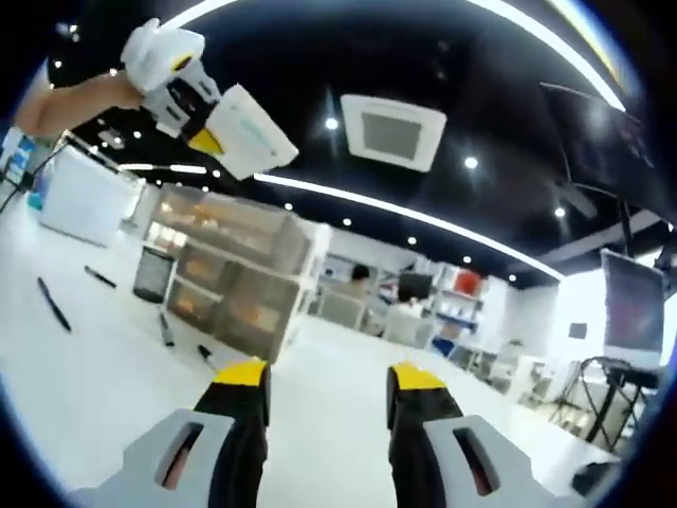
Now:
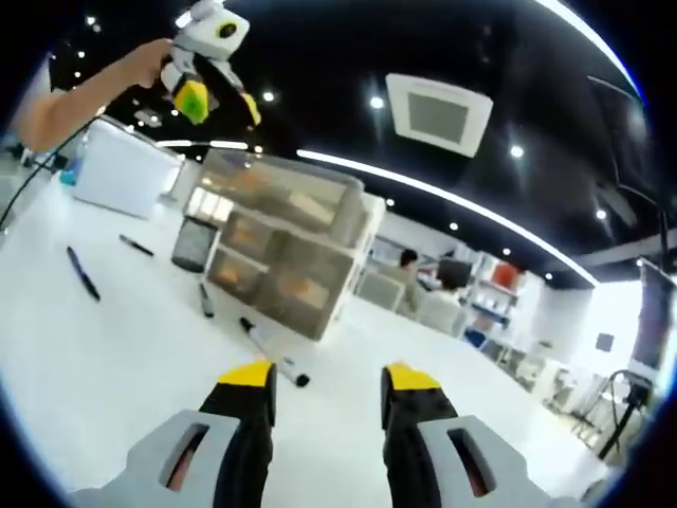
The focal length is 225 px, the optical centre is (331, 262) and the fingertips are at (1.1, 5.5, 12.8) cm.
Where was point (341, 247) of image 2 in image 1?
[286, 274]
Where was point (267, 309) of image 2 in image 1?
[222, 336]
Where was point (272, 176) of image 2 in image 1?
[220, 210]
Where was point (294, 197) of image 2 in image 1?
[241, 230]
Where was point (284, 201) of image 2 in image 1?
[232, 234]
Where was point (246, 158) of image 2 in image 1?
[197, 193]
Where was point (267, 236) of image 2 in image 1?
[220, 267]
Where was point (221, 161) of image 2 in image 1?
[175, 195]
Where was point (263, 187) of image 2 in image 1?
[213, 220]
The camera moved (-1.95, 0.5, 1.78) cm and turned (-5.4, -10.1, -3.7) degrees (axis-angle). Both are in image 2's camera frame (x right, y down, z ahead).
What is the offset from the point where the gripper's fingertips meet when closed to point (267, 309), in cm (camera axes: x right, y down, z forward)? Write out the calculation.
Same point in image 1: (222, 336)
Lens distortion: too large to triangulate
Estimated depth ≈ 32.7 cm
Right of the camera ≈ -9.8 cm
Down from the camera ≈ 7.2 cm
From the fingertips = (right, down, depth) - fingertips = (-9.8, 7.2, 32.7) - (1.1, 5.5, 12.8) = (-10.9, 1.7, 19.9) cm
Is that point where the fingertips would close? no
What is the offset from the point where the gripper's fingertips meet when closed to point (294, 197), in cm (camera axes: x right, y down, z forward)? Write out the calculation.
Same point in image 1: (241, 230)
Lens distortion: too large to triangulate
Estimated depth ≈ 21.2 cm
Right of the camera ≈ -3.6 cm
Down from the camera ≈ -6.3 cm
From the fingertips = (right, down, depth) - fingertips = (-3.6, -6.3, 21.2) - (1.1, 5.5, 12.8) = (-4.7, -11.8, 8.4) cm
Is that point where the fingertips would close? no
